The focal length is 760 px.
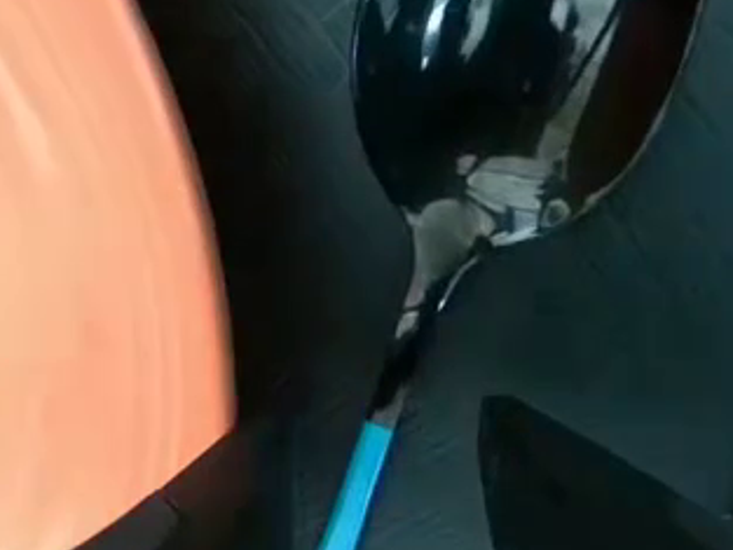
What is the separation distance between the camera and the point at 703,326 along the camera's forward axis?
4.51 inches

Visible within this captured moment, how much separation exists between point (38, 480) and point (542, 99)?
109mm

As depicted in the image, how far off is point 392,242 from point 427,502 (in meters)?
0.046

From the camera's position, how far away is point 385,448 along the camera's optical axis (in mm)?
130

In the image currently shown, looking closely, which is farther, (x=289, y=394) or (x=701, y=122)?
(x=289, y=394)

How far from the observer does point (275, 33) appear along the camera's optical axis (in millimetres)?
119

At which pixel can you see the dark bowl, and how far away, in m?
(532,33), 0.104 m

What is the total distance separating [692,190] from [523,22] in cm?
3.4

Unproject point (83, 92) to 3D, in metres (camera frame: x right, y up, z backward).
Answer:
(-0.044, 0.028, -0.116)

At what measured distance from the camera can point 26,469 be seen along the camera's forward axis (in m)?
0.136

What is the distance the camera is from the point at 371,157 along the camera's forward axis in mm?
113

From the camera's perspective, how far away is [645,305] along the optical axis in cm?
11.6

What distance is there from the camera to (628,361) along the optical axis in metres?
0.118

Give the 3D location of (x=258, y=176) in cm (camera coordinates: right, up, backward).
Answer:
(-1.8, 1.6, -12.4)

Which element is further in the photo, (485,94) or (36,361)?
(36,361)

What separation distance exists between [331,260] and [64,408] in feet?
0.181

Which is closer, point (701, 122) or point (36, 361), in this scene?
point (701, 122)

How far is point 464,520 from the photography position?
0.131m
